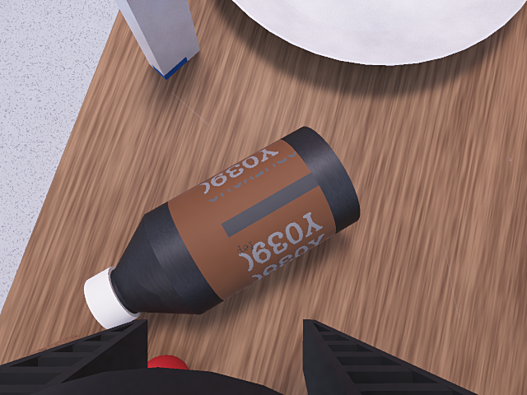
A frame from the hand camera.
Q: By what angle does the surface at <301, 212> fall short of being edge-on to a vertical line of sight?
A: 66 deg.
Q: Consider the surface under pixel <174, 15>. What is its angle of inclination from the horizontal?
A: 90 deg.
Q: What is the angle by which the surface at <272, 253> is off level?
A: 46 deg.
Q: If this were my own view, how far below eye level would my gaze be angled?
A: 80 deg.
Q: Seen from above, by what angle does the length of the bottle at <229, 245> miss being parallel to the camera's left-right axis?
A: 30 deg.
